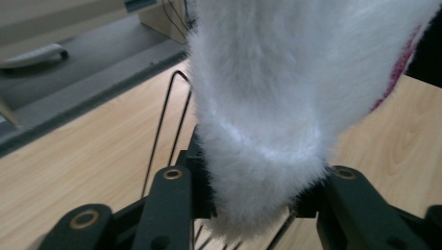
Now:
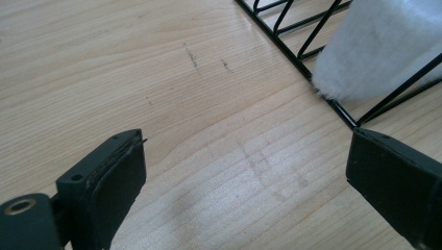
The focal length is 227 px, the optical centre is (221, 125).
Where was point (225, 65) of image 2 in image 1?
out of view
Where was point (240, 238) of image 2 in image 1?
out of view
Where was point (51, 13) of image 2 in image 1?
out of view
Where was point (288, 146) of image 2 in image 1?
out of view
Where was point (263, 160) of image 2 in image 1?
out of view
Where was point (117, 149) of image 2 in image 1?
on the gripper
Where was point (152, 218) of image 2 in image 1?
out of view
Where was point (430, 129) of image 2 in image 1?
out of view
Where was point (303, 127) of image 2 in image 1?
out of view
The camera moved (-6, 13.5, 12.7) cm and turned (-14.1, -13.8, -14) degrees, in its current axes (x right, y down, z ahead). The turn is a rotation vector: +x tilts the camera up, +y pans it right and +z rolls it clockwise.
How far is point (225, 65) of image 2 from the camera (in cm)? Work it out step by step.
Same point in image 1: out of view, so can't triangulate
Estimated depth ≈ 17.6 cm
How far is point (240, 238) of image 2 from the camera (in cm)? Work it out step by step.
Same point in image 1: out of view, so can't triangulate
Estimated depth ≈ 12.1 cm
